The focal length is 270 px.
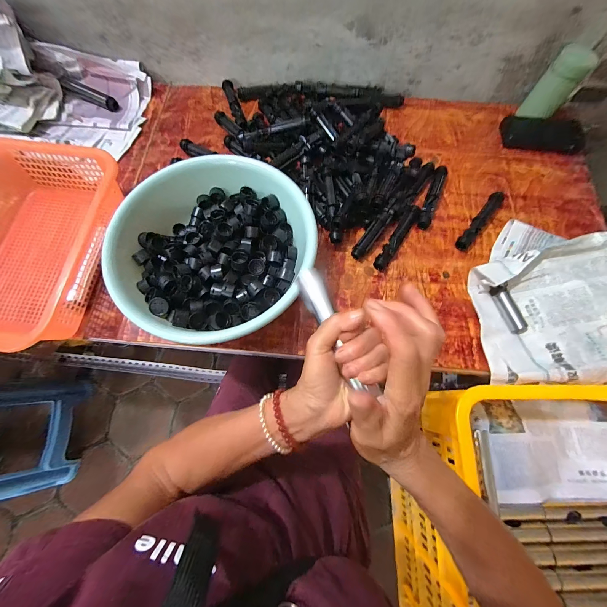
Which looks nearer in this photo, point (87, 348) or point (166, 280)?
point (166, 280)

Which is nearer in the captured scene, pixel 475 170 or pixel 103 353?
pixel 475 170

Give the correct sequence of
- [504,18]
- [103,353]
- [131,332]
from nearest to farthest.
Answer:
[131,332]
[504,18]
[103,353]

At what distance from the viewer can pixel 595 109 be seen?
0.692 metres

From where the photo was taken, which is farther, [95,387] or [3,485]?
[95,387]

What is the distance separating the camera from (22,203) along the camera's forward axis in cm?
51.8

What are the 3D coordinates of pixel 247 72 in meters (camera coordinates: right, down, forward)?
(-0.127, -0.525, 0.612)

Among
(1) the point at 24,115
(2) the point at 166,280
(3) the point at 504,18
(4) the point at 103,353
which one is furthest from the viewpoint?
(4) the point at 103,353

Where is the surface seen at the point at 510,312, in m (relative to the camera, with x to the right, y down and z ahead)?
(0.341, 0.015, 0.445)

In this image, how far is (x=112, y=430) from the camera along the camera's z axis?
3.285ft

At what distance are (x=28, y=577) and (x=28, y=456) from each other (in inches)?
53.64

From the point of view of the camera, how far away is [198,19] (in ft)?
1.740

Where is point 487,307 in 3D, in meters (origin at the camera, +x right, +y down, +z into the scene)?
(0.320, 0.007, 0.468)

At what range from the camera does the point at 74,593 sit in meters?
0.164

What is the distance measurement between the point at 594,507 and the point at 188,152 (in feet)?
3.047

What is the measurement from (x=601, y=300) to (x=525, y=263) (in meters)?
0.129

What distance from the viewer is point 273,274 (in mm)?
434

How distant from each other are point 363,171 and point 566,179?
1.418 feet

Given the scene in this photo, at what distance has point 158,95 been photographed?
0.631 meters

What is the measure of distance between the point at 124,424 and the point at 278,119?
3.746 feet

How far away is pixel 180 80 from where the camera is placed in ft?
2.073

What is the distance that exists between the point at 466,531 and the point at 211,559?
19.9cm

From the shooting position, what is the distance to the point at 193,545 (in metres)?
0.184
